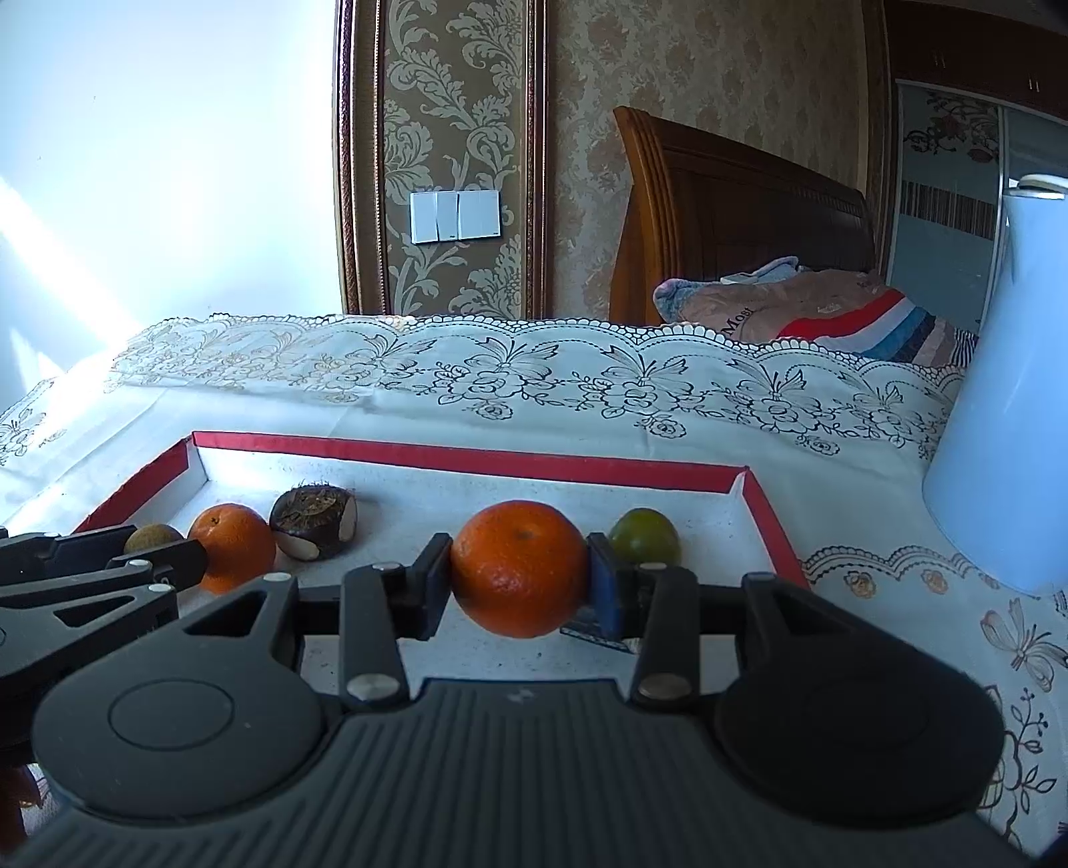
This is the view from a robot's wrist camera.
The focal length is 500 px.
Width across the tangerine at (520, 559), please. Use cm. 3.5 centimetres
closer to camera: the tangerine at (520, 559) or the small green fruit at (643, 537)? The tangerine
